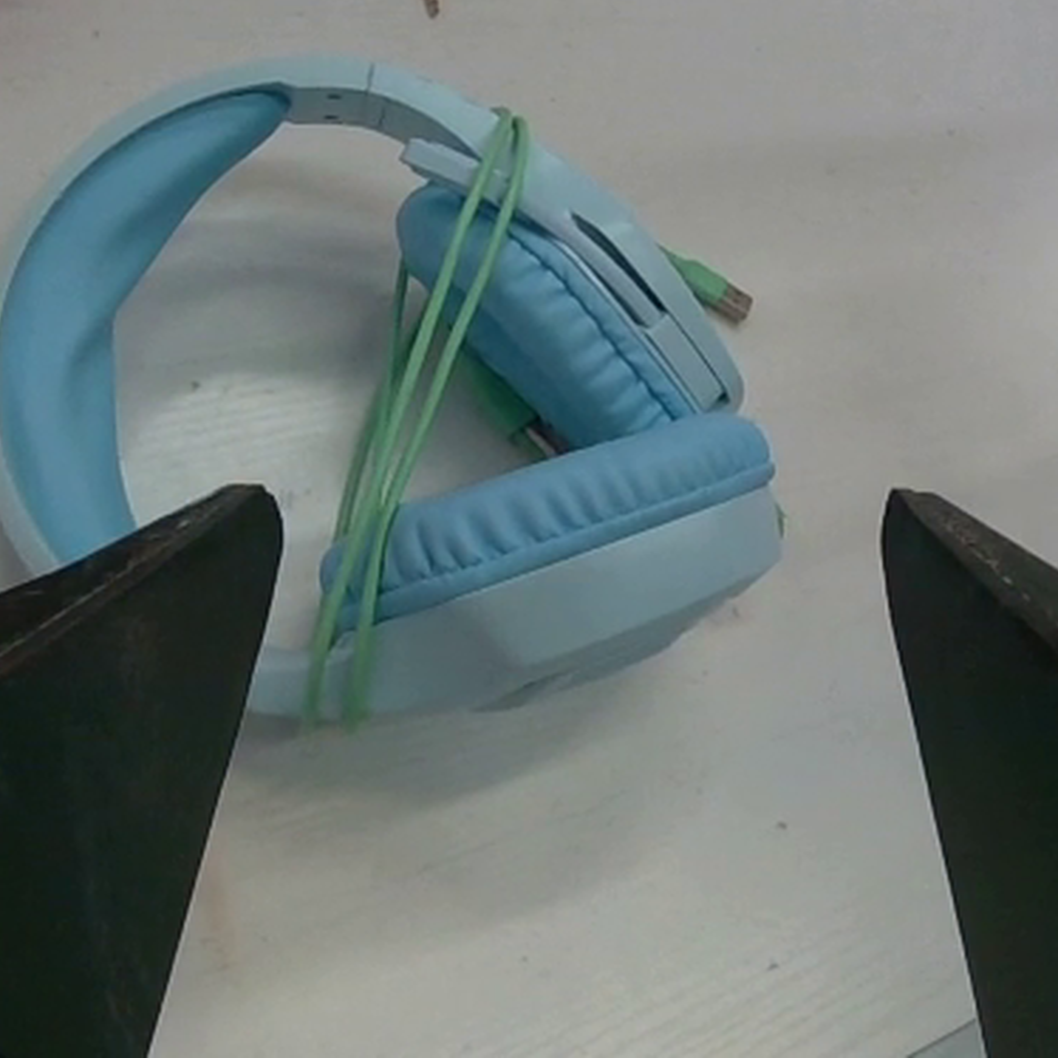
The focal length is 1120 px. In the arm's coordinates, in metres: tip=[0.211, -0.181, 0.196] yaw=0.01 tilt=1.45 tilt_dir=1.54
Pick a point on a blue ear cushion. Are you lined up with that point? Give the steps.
Blue ear cushion: at (462, 541)
Spot straight below the gripper: (349, 788)
Gap right in the image ≈ 0.004 m
Gap up in the image ≈ 0.036 m
Image right, in the arm's axes = (cos(yaw), sin(yaw)) = (cos(0.01), sin(0.01)) = (1.000, 0.010)
Image up, in the arm's axes = (-sin(yaw), cos(yaw)) = (-0.010, 1.000)
Move = gap right * image right + gap up * image up = 0.004 * (1.000, 0.010) + 0.036 * (-0.010, 1.000) = (0.004, 0.036) m
Target = tip + move = (0.211, -0.181) + (0.004, 0.036) = (0.215, -0.145) m
Length of the move = sqrt(0.004^2 + 0.036^2) = 0.036 m
Lined up (within 0.02 m)? 0.036 >= 0.02, so no
